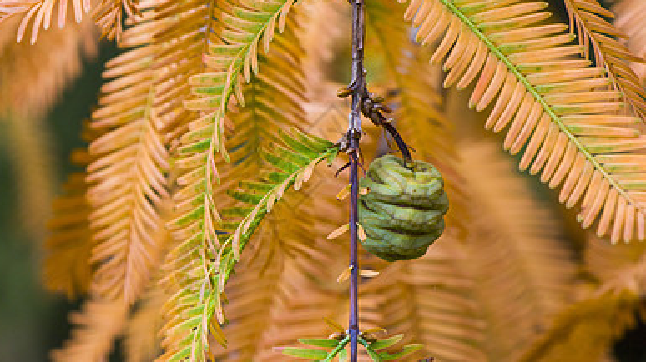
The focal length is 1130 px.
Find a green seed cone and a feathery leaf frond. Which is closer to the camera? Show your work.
Green seed cone: pixel (401, 207), depth: about 21.9 cm
Feathery leaf frond: pixel (127, 170), depth: about 26.6 cm
Compare the depths: 21.9 < 26.6
Answer: green seed cone
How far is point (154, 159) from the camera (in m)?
0.265
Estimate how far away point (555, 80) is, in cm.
21.9
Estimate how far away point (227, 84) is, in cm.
21.5
